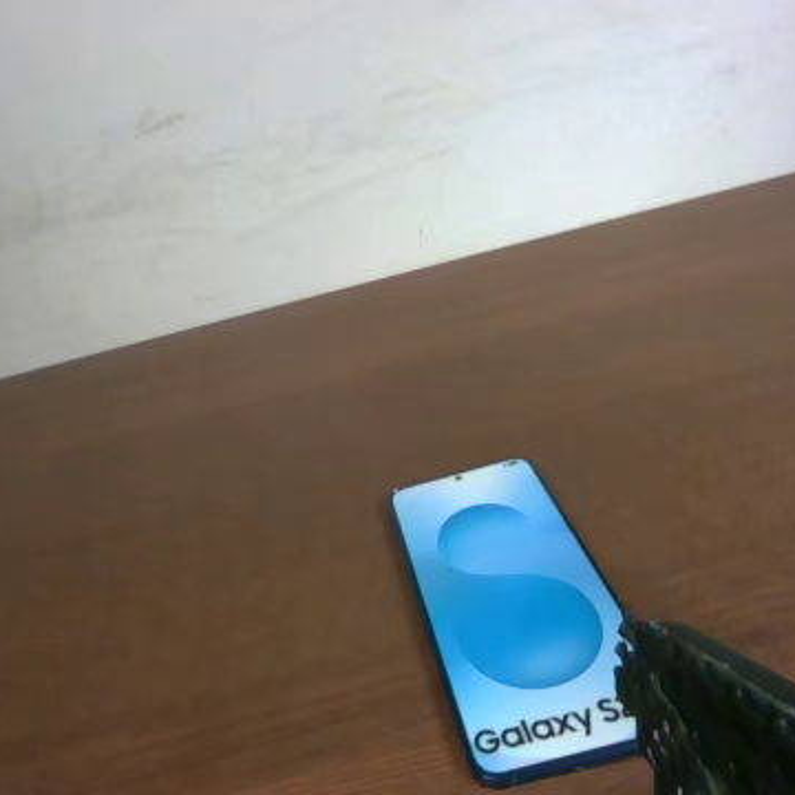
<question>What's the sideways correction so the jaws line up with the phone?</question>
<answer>From here, 8.7 centimetres right.</answer>
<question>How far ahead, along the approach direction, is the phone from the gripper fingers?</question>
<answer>Close to 16.1 centimetres.</answer>
